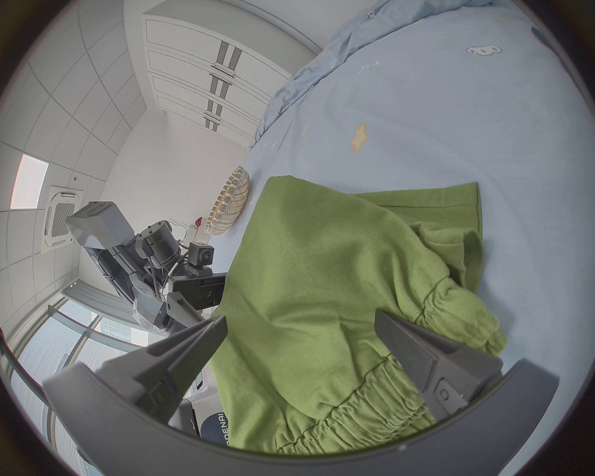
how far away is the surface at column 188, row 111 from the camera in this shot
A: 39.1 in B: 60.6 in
B
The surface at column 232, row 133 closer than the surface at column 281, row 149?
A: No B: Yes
A
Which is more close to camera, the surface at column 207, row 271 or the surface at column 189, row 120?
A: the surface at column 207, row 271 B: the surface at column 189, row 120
A
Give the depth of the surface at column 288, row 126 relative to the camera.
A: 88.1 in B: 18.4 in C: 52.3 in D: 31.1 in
B
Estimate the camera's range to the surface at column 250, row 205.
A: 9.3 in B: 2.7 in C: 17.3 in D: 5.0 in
C
